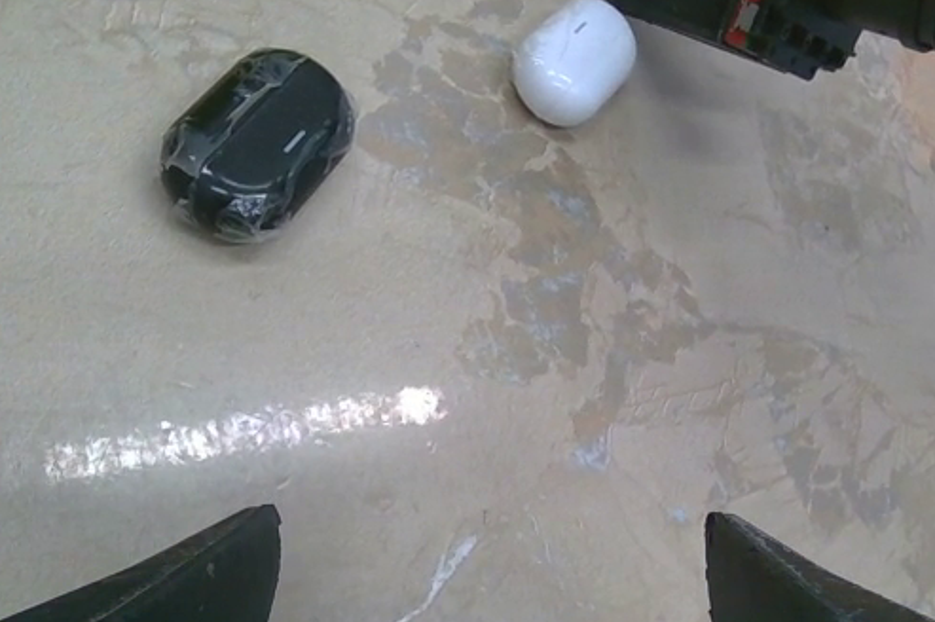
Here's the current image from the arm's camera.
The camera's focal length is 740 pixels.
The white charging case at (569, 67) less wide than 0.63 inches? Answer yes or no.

no

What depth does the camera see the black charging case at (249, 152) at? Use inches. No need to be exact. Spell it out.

eight inches

